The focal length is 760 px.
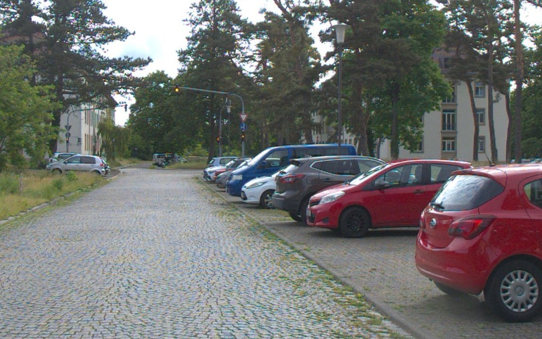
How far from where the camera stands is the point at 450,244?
8.07 meters

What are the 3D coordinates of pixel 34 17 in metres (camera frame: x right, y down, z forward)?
(-20.50, -12.56, 64.22)

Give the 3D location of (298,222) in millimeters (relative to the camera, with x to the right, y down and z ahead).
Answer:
(671, 1246, 18905)

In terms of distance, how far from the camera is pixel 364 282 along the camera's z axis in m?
9.75

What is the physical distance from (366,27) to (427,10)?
17.3 metres

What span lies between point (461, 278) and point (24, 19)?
217ft

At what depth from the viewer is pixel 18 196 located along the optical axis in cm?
2454

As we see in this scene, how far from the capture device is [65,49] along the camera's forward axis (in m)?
71.0

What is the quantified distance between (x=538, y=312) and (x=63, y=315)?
15.1 feet

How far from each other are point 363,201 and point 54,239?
19.8 feet

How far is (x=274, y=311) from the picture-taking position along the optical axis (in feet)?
25.1

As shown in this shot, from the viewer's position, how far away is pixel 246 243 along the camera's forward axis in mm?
13774

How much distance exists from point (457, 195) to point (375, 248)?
457cm

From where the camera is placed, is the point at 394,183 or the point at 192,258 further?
the point at 394,183

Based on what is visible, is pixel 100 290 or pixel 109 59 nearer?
pixel 100 290

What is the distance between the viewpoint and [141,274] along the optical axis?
32.1ft

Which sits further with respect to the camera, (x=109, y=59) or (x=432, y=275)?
(x=109, y=59)

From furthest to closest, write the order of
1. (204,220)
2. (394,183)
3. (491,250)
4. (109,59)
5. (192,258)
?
(109,59) > (204,220) > (394,183) > (192,258) > (491,250)

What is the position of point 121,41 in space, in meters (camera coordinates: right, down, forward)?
(-13.82, -11.32, 69.34)

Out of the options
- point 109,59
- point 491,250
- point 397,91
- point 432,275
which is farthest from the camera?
point 109,59

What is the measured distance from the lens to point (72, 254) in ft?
38.6

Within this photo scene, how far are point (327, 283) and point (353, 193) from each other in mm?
5609

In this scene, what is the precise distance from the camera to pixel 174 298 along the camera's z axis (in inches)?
316
